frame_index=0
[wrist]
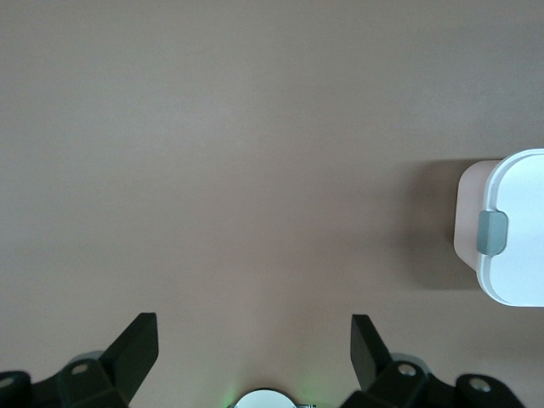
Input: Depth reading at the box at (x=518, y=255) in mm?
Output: About 480 millimetres
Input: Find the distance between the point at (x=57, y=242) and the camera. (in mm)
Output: About 672 millimetres
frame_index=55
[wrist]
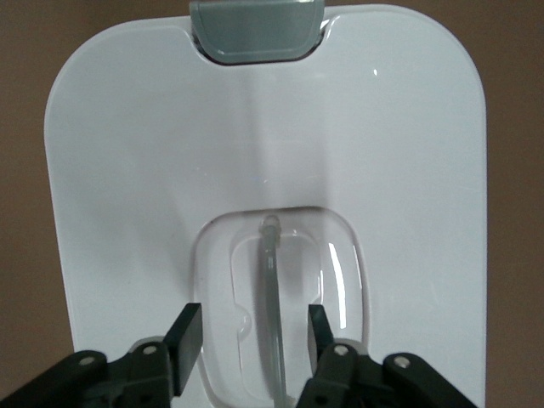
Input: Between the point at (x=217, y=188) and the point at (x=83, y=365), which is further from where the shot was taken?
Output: The point at (x=217, y=188)
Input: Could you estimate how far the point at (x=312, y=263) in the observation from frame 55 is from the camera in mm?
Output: About 182 millimetres
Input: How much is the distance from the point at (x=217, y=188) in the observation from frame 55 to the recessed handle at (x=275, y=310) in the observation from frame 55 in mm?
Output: About 74 millimetres
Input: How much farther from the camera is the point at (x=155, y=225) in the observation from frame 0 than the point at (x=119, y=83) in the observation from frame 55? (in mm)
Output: 497 millimetres
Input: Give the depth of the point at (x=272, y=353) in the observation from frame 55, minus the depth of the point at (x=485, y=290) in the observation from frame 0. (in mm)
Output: -314 millimetres
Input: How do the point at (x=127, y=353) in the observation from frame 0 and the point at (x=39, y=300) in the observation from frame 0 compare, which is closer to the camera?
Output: The point at (x=127, y=353) in the observation from frame 0
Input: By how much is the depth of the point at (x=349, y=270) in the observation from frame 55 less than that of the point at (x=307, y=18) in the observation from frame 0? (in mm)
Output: 396 millimetres
